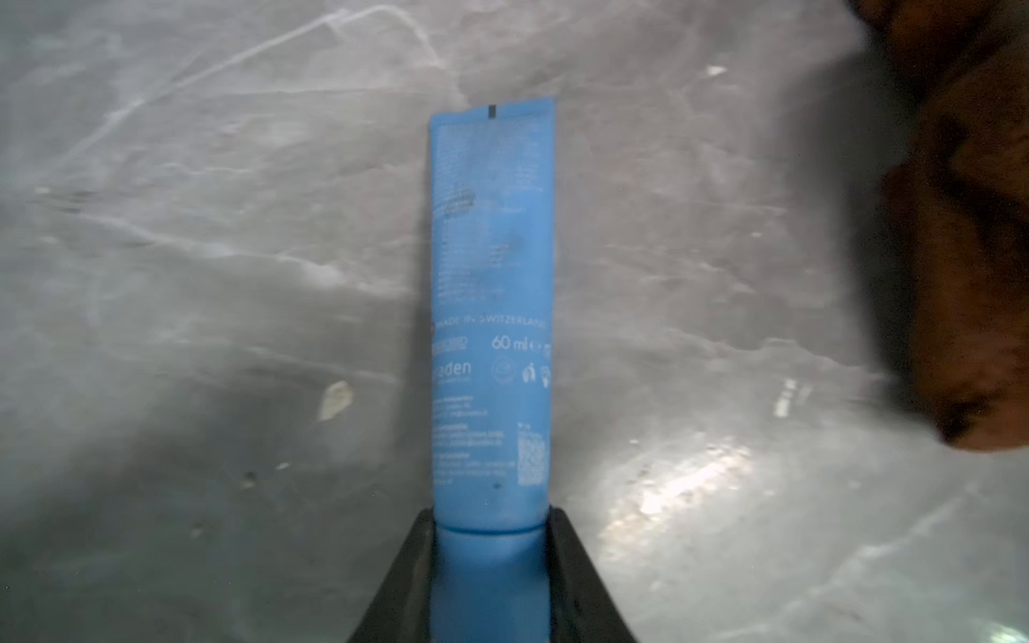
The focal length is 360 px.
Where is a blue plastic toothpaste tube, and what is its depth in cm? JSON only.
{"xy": [491, 143], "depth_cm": 10.9}
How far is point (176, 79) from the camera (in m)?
0.139
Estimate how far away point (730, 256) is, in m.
0.125
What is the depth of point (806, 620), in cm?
10.8
